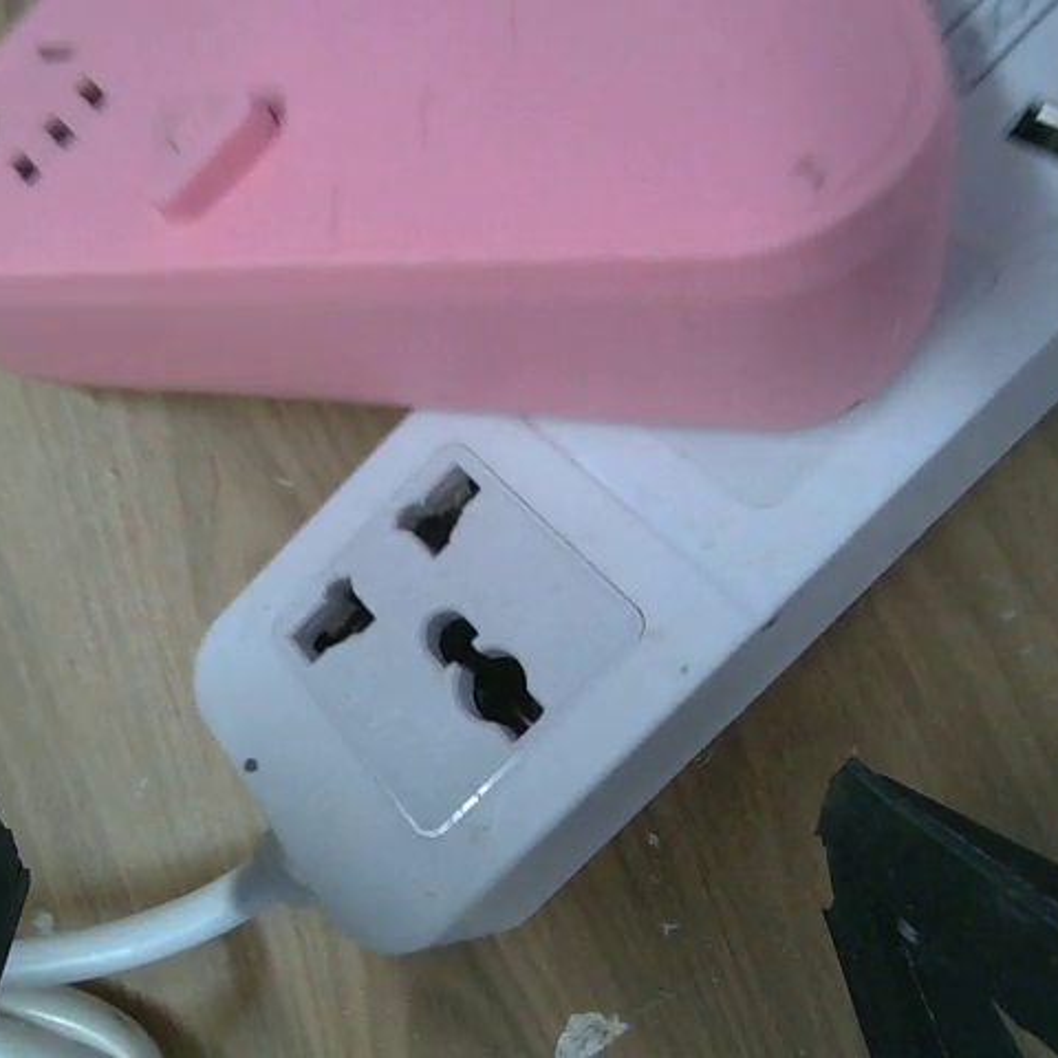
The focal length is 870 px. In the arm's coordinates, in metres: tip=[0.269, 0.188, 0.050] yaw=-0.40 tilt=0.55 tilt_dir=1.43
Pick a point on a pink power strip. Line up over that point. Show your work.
Pink power strip: pixel (660, 210)
Where the gripper would land: (420, 828)
Gap right in the picture ≈ 0.024 m
Gap up in the picture ≈ 0.057 m
Picture right, in the arm's axes = (cos(yaw), sin(yaw)) = (cos(-0.40), sin(-0.40)) = (0.921, -0.389)
Picture up, in the arm's axes = (-sin(yaw), cos(yaw)) = (0.389, 0.921)
Move = gap right · picture right + gap up · picture up = 0.024 · (0.921, -0.389) + 0.057 · (0.389, 0.921) = (0.044, 0.043) m
Goal = tip + move = (0.269, 0.188) + (0.044, 0.043) = (0.313, 0.231) m
Length of the move = √(0.044² + 0.043²) = 0.062 m
Lined up before moving (within 0.02 m)? 0.062 ≥ 0.02, so no
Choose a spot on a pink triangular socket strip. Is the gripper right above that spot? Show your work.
Pink triangular socket strip: pixel (214, 137)
Where the gripper would land: (420, 828)
Gap right in the picture ≈ -0.019 m
Gap up in the picture ≈ 0.074 m
Picture right, in the arm's axes = (cos(yaw), sin(yaw)) = (cos(-0.40), sin(-0.40)) = (0.921, -0.389)
Picture up, in the arm's axes = (-sin(yaw), cos(yaw)) = (0.389, 0.921)
Move = gap right · picture right + gap up · picture up = -0.019 · (0.921, -0.389) + 0.074 · (0.389, 0.921) = (0.011, 0.076) m
Goal = tip + move = (0.269, 0.188) + (0.011, 0.076) = (0.280, 0.264) m
Length of the move = √(0.011² + 0.076²) = 0.077 m
Lined up (within 0.02 m)? 0.077 ≥ 0.02, so no
